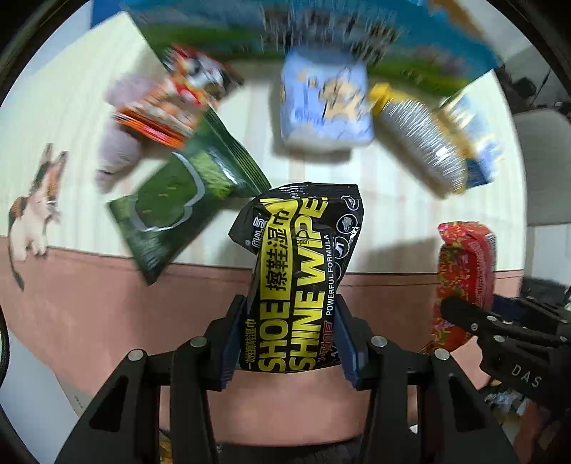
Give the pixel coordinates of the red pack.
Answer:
(464, 271)

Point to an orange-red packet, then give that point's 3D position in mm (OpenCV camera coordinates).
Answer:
[171, 107], at (-94, -105, 134)

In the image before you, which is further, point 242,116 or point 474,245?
point 242,116

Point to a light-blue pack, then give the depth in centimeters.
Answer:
[325,104], 13.9 centimeters

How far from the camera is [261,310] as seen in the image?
0.299 ft

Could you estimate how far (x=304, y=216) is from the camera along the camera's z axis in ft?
0.342

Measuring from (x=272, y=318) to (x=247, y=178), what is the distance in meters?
0.096

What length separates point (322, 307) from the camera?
9.7cm

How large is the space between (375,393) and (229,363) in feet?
0.167

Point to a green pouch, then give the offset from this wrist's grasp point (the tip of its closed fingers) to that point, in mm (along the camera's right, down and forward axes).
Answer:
(178, 203), offset (-81, -60, 15)

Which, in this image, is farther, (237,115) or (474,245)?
(237,115)

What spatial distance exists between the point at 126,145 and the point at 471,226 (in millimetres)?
261

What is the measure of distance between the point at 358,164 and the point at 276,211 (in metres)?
0.096

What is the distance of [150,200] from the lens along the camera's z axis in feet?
0.471

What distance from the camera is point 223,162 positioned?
143mm

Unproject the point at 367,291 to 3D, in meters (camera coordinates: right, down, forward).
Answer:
(0.062, 0.042, 0.165)

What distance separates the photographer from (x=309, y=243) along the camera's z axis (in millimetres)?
99

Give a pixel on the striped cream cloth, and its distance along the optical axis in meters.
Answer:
(385, 214), 0.164 meters

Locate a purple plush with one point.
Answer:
(118, 150)

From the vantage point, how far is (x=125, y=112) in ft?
0.399

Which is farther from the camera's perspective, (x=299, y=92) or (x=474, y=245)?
(x=299, y=92)

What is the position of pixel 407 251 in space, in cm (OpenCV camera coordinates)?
(9.9, 1.1, 16.7)

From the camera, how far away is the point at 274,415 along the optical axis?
0.539 ft
